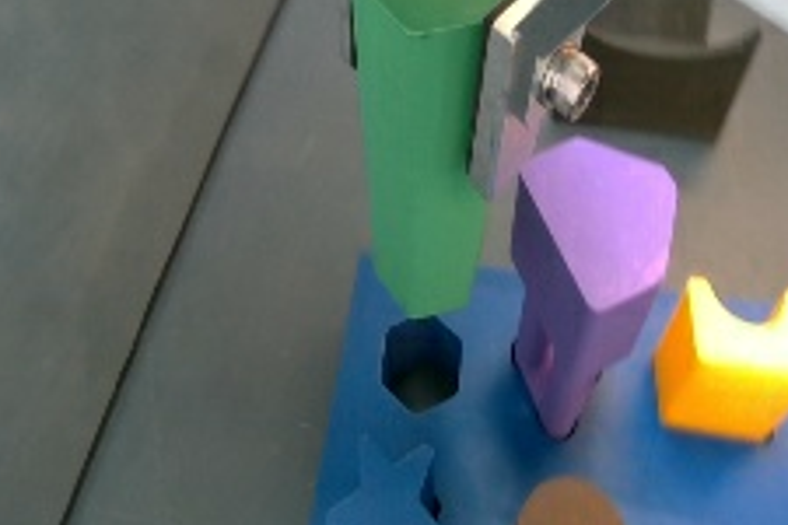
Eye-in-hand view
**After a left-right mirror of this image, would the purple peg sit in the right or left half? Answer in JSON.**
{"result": "left"}

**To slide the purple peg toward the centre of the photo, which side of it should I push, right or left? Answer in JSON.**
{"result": "right"}

